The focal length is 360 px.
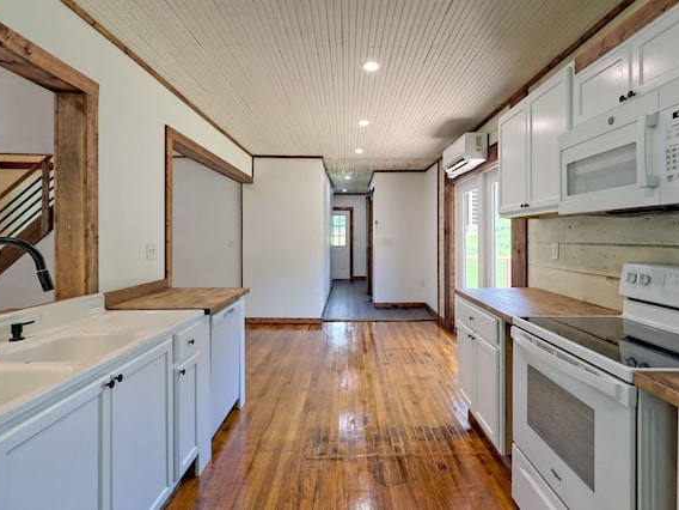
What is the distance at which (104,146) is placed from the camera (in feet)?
6.70

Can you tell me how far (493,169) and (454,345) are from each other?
2049 millimetres

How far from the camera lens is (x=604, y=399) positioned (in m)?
1.17

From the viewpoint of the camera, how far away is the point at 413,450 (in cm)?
221

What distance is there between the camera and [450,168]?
14.7 feet

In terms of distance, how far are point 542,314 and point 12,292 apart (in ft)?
15.3

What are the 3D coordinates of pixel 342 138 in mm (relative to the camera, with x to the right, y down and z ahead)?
(31, -1462, 4554)

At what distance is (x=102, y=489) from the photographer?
1171 millimetres

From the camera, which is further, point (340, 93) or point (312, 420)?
point (340, 93)

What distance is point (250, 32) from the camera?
220cm

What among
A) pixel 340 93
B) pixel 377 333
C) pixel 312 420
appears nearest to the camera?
pixel 312 420

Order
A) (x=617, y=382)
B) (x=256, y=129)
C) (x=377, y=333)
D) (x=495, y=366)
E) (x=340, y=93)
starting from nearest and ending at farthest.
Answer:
(x=617, y=382), (x=495, y=366), (x=340, y=93), (x=256, y=129), (x=377, y=333)

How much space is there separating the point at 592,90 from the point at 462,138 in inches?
87.4

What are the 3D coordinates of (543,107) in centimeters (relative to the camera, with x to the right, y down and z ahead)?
(119, -87, 217)

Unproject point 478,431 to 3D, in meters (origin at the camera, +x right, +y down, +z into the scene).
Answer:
(0.92, 1.17, 2.43)

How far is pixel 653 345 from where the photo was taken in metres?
1.33

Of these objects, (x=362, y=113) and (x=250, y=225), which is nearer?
(x=362, y=113)

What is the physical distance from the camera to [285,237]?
5.44m

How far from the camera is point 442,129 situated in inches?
165

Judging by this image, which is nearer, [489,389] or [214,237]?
[489,389]

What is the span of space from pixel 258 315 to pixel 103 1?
4233 millimetres

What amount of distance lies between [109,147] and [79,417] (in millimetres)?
1607

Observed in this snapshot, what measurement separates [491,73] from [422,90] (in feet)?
1.76
